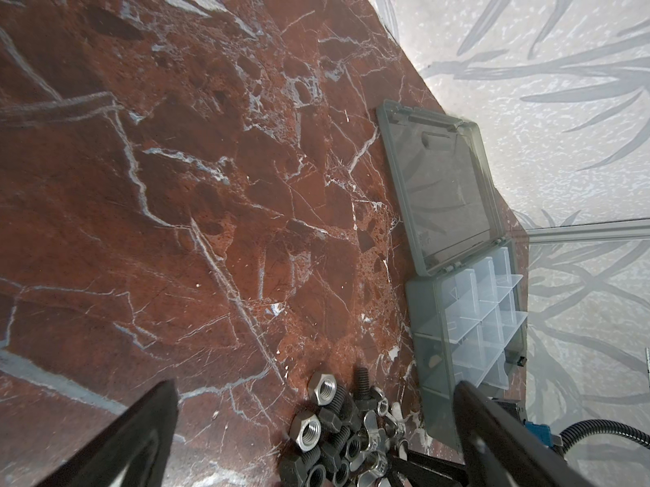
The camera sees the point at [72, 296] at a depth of 142 mm.
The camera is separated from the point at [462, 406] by 90 mm.
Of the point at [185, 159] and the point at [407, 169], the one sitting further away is the point at [407, 169].
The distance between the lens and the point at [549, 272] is 761 mm.
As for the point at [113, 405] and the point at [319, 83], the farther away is the point at [319, 83].
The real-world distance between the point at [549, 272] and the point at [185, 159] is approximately 924 mm.
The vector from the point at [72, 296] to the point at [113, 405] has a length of 62 mm.
